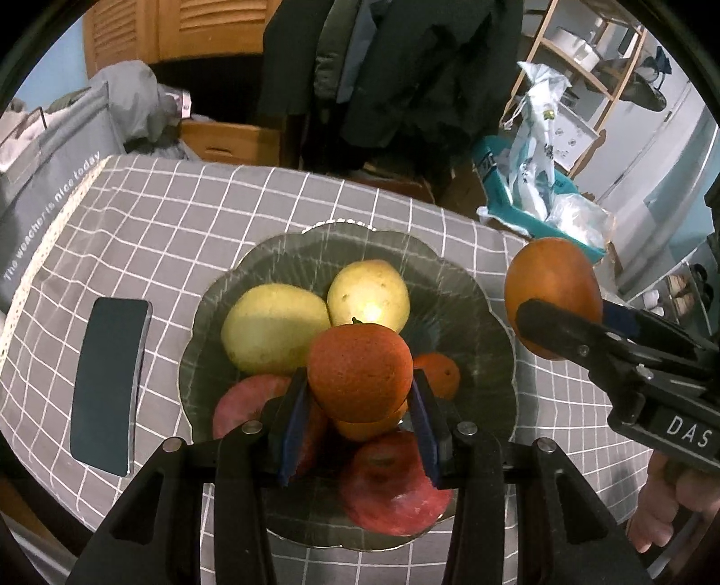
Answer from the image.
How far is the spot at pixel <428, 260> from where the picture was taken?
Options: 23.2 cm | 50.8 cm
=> 23.2 cm
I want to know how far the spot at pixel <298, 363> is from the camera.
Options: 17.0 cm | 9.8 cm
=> 17.0 cm
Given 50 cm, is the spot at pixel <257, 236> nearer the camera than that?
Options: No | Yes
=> Yes
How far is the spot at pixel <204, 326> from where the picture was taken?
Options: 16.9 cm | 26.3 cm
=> 16.9 cm
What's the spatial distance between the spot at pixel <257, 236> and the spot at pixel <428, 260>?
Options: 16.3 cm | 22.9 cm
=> 16.3 cm
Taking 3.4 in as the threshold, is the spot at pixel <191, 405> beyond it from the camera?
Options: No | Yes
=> Yes
